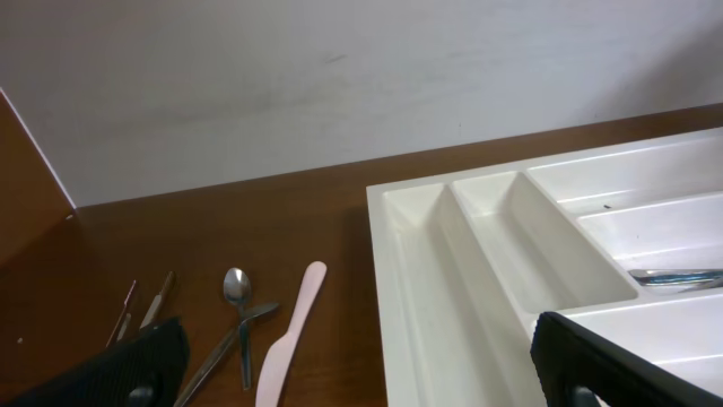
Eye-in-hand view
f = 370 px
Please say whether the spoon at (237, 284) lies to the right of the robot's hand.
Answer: No.
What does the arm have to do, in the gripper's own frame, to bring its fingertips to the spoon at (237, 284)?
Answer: 12.5 centimetres to the left / 16.1 centimetres down / 22.3 centimetres forward.
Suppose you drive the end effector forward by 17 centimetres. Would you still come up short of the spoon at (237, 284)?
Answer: Yes.
